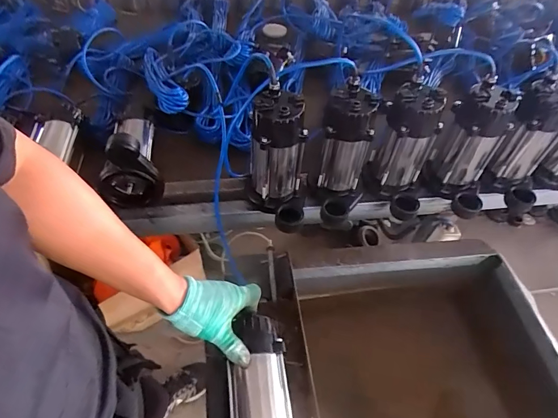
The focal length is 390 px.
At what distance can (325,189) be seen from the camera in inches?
32.05

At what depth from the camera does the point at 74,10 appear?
1.228 metres

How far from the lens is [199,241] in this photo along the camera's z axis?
1312 millimetres

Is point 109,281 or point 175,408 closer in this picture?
point 109,281

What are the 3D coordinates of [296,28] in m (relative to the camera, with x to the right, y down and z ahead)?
(0.054, -0.547, 1.174)

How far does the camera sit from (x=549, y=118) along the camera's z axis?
2.406ft

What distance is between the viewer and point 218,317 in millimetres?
514

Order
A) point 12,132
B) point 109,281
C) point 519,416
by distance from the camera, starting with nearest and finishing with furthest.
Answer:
point 12,132, point 109,281, point 519,416

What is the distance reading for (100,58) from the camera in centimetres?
103.8

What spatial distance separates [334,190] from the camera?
2.678ft

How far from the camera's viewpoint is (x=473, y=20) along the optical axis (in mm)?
1312

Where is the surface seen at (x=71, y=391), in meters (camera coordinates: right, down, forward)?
(-0.176, 0.154, 0.329)

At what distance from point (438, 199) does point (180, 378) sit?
0.972 meters

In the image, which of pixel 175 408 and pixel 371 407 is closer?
pixel 371 407

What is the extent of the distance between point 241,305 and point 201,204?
12.75 inches

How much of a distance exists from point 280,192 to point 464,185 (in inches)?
15.80

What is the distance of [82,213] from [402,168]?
655 millimetres

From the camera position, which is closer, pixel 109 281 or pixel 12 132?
pixel 12 132

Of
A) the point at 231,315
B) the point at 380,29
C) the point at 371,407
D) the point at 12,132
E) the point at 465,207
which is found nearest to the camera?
the point at 12,132

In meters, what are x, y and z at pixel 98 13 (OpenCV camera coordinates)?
(-0.543, -0.589, 1.168)

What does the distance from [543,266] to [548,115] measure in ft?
3.925

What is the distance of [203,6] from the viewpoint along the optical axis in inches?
50.00

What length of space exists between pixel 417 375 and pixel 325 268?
0.263m
